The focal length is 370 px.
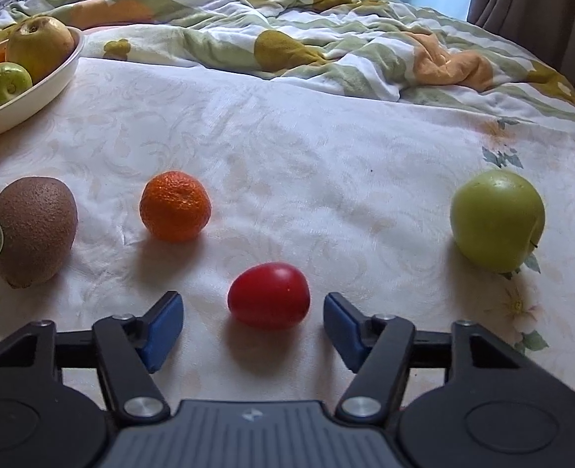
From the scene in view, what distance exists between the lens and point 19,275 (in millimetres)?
141

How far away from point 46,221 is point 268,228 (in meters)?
0.11

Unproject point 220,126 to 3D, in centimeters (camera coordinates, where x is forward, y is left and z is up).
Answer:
(24.5, 4.5, 7.4)

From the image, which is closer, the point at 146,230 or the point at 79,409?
the point at 79,409

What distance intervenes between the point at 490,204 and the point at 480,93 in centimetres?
65.8

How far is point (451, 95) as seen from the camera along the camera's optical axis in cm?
65.5

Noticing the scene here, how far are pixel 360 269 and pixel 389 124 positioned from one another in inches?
5.20

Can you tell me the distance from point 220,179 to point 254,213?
0.03 m

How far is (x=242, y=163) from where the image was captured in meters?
0.22

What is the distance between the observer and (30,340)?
7.3cm

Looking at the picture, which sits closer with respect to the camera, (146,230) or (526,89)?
(146,230)

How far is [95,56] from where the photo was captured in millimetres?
633

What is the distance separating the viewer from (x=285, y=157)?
0.753 feet

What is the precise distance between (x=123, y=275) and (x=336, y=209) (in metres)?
0.12

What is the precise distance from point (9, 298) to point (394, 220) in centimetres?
21.7

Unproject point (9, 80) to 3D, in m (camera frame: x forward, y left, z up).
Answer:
(0.213, 0.217, 0.119)

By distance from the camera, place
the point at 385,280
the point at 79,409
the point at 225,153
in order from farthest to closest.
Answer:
the point at 225,153
the point at 385,280
the point at 79,409

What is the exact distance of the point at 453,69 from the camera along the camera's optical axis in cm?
66.7

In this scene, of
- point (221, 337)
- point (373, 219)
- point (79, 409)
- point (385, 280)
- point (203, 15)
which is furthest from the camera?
point (203, 15)

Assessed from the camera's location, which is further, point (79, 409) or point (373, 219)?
point (373, 219)

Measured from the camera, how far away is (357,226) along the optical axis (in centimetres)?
19.9

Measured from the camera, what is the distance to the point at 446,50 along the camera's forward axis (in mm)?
708

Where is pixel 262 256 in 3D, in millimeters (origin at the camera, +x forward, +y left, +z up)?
(185, 12, -11)
